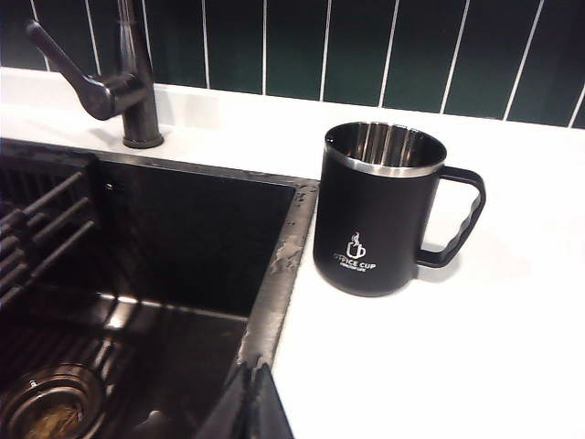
> Camera distance of point x=393, y=204?
Around 267mm.
> What's the z-distance of point x=211, y=148 from the camera?
The depth is 534mm.
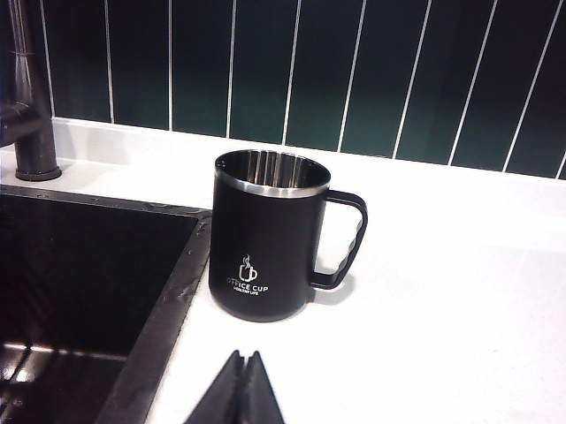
> Camera distance of point x=532, y=323?
Around 343mm.
> What's the z-distance of point x=99, y=385 from the camera?
The depth is 462mm.
